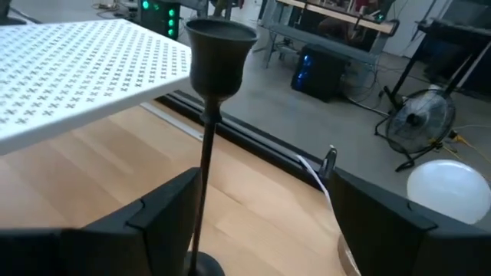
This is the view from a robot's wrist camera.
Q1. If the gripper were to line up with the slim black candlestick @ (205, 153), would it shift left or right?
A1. Left.

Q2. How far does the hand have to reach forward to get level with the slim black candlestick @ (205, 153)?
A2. Approx. 3.1cm.

